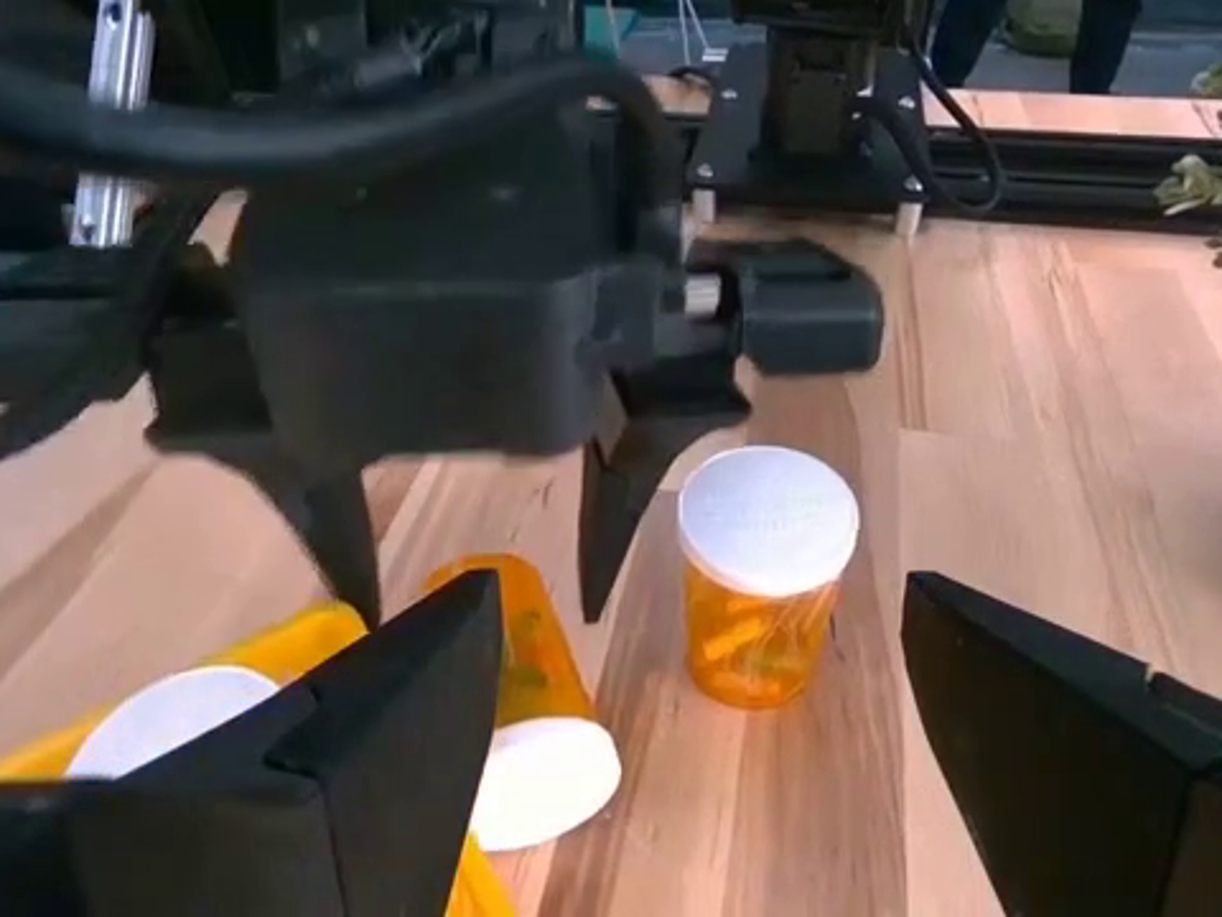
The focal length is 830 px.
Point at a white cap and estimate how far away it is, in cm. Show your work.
Location: (765, 500)
Opposite edges: (678, 520), (859, 520)
Apparent size = 859 − 678 = 181 px
Real size ≈ 4.4 cm
Depth = focal length × real size / apparent size = 830 × 4.4 / 181 = 20.2 cm
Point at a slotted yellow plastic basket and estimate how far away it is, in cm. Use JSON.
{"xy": [324, 627], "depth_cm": 19.6}
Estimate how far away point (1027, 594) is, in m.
0.26
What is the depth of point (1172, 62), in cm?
251.5
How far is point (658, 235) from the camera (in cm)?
11.8
